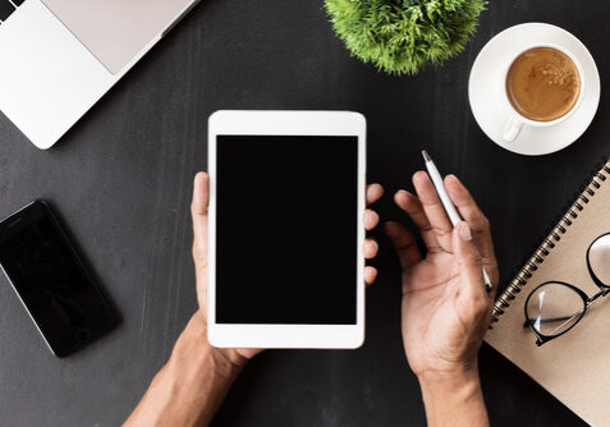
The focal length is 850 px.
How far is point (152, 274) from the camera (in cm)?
80.5
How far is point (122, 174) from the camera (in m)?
0.804
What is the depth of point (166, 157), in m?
0.801
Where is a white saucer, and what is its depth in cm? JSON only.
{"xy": [494, 90], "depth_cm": 75.7}
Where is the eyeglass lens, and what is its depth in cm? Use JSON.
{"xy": [554, 308], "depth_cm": 75.8}
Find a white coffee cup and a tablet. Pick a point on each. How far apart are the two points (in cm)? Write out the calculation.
White coffee cup: at (521, 119), depth ≈ 72.7 cm
Tablet: at (287, 229), depth ≈ 74.0 cm
Offset in the image plane ≈ 22.1 cm
Depth offset = 74.0 - 72.7 = 1.3 cm
Distance = √(offset in the image plane² + depth offset²) = √(22.1² + 1.3²) = 22.1 cm
